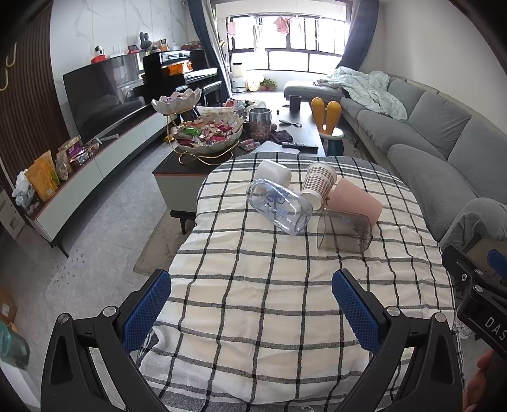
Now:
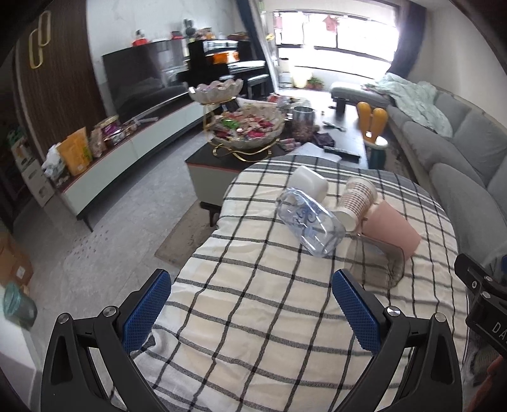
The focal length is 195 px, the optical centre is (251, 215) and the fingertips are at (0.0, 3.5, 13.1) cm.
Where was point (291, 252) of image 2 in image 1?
[267, 234]
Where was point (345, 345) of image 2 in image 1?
[334, 307]
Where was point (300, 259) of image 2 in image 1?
[277, 239]
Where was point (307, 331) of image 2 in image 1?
[297, 299]
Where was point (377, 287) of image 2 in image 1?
[352, 253]
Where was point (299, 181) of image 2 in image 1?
[265, 172]
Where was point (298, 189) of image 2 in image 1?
[264, 179]
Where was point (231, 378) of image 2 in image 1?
[239, 356]
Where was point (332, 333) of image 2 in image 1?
[319, 298]
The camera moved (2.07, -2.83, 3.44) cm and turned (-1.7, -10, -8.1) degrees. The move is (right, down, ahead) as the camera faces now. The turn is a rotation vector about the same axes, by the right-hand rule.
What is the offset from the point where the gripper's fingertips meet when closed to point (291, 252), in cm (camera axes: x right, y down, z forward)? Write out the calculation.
Same point in image 1: (267, 234)
Lens distortion: small
Without the rotation = (267, 234) rotated by (1.7, 10, 8.1) degrees = (299, 233)
Parallax in y = 233 − 252 = -19 px
Pixels from centre = 233 − 215 = 18 px
Depth = (focal length × move down − pixels from centre × move ahead) ÷ parallax = (195 × (-2.83) − 18 × 3.44) ÷ (-19) = (-551.85 − 61.92) ÷ (-19) = -613.77 ÷ (-19) = 32.3 cm
Right of the camera ≈ 6.8 cm
Down from the camera ≈ 6.2 cm
Offset = (right, down, depth) − fingertips = (6.8, 6.2, 32.3) − (0.0, 3.5, 13.1) = (6.8, 2.7, 19.2) cm
Between the fingers? no
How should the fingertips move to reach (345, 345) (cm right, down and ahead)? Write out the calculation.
Same point in image 1: (334, 307)
Lens distortion: too large to triangulate
Depth ≈ 20.3 cm
Right of the camera ≈ 13.0 cm
Down from the camera ≈ 18.1 cm
Offset = (right, down, depth) − fingertips = (13.0, 18.1, 20.3) − (0.0, 3.5, 13.1) = (13.0, 14.6, 7.2) cm
Between the fingers? no
